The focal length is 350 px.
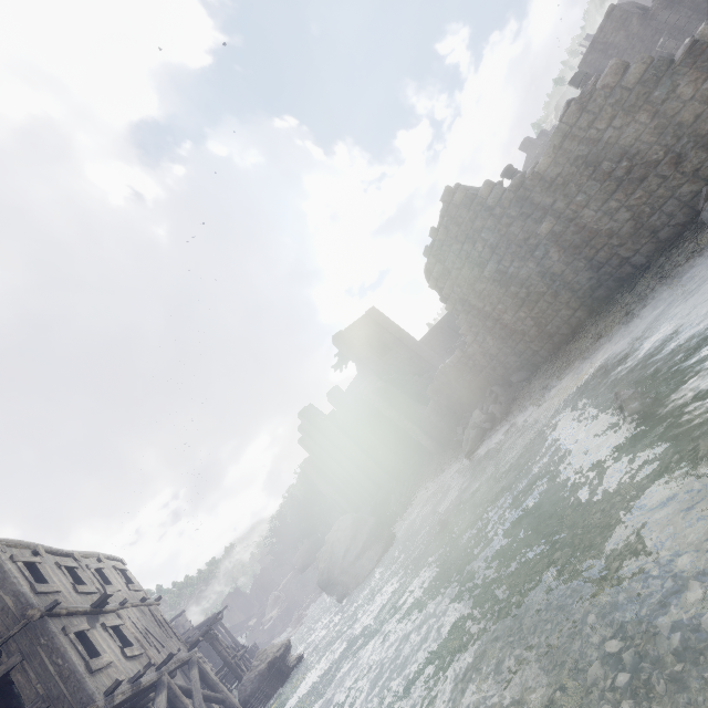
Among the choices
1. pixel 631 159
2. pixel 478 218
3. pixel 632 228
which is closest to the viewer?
pixel 631 159

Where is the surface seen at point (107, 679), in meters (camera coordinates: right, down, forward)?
(-6.70, 8.87, 9.63)

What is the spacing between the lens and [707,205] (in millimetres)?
9008

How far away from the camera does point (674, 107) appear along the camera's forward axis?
8852 mm

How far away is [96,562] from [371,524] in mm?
16659

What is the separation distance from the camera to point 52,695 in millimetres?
8531

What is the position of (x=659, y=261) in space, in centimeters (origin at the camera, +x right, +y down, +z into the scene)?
(894, -270, 1035)

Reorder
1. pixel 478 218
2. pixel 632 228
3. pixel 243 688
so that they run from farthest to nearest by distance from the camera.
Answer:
1. pixel 243 688
2. pixel 478 218
3. pixel 632 228

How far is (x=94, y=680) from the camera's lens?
916 cm

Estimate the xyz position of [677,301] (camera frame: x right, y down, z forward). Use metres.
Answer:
(7.74, -1.26, 8.47)

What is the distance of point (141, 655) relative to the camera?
12188 millimetres

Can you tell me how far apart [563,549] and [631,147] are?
10.6m

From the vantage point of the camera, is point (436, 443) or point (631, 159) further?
point (436, 443)

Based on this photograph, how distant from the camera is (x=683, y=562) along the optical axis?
4.01 metres

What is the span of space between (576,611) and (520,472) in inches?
248

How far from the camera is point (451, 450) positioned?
71.2 ft

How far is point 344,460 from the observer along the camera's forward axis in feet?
127

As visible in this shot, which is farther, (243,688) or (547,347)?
(243,688)

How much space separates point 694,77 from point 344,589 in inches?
1187

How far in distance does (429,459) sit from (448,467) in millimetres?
6448

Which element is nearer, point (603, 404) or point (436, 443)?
point (603, 404)

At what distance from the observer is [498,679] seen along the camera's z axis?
5.28m

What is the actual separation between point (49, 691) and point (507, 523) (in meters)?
12.0
